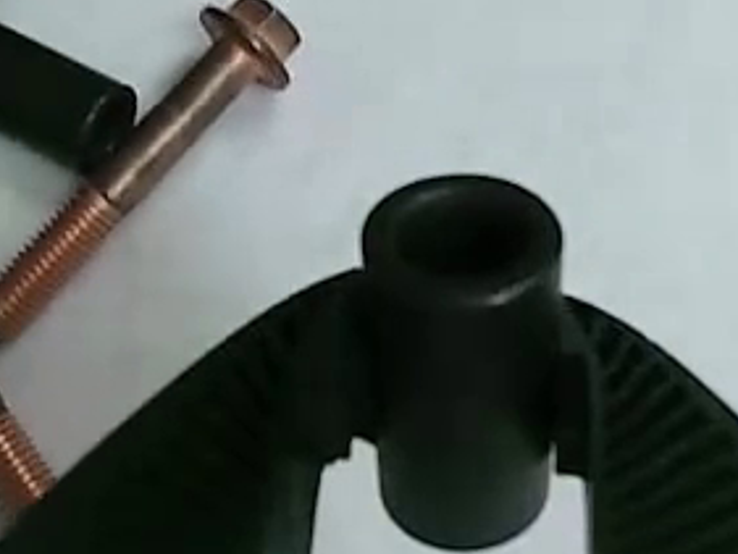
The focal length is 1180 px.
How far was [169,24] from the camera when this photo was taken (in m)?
0.231

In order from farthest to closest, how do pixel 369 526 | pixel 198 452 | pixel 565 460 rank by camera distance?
pixel 369 526
pixel 565 460
pixel 198 452

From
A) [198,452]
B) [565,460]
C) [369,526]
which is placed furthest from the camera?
[369,526]

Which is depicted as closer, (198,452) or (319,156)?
(198,452)

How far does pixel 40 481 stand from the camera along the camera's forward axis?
0.651ft

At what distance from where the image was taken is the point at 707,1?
0.756ft

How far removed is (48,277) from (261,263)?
0.035m

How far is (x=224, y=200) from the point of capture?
0.717 feet

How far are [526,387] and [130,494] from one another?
0.041 m

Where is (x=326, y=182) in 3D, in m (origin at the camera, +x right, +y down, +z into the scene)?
(-0.008, -0.017, 0.219)

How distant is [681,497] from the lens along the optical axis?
3.88 inches

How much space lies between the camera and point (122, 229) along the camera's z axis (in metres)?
0.217

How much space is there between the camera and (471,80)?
8.89 inches

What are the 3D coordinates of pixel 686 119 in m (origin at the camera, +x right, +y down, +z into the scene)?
(0.061, -0.030, 0.222)

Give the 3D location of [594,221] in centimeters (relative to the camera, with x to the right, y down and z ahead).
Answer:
(4.1, -1.0, 21.5)

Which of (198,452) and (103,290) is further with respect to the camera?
(103,290)

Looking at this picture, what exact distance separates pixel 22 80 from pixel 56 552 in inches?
5.30

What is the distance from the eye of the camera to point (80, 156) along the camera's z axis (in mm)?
211

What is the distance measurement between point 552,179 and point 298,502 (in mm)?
124

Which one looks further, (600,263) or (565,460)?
(600,263)

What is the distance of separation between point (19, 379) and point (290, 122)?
6.4cm

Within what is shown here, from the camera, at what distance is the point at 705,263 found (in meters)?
0.212

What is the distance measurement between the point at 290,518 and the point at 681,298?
0.410ft
